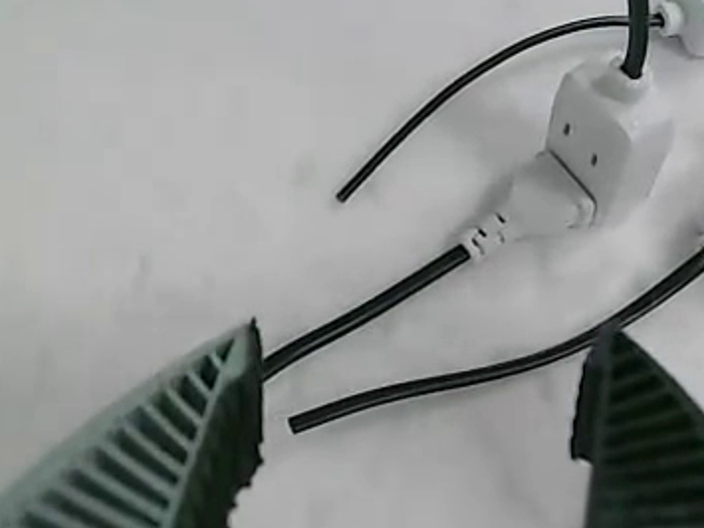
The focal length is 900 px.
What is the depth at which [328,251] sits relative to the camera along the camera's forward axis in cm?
23.2

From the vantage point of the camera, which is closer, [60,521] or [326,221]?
[60,521]

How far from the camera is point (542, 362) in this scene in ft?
0.734

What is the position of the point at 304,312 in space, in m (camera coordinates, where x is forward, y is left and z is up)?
(0.226, 0.012, -0.012)

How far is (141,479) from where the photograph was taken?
9.5 cm

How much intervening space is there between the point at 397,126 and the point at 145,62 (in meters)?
0.073

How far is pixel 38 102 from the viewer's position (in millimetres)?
242

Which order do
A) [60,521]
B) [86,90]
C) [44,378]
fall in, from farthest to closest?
[86,90], [44,378], [60,521]

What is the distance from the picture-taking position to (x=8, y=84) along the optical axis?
243mm

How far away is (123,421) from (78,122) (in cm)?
15.7

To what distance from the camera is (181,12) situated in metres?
0.254

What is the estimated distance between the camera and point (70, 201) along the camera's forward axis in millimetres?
233

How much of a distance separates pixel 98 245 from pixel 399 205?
0.079 meters

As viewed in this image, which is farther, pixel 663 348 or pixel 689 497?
pixel 663 348

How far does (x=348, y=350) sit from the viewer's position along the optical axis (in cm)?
22.4

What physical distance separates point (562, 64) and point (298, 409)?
122mm

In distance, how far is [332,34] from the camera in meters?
0.254

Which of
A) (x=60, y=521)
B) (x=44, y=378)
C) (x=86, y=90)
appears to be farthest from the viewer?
(x=86, y=90)

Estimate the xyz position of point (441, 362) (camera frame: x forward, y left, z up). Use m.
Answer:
(0.224, -0.021, -0.024)

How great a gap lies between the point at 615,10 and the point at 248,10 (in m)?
0.107

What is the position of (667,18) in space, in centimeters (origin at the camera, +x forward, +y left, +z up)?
(26.2, -9.1, 7.1)

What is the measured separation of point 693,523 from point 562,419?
0.131 m
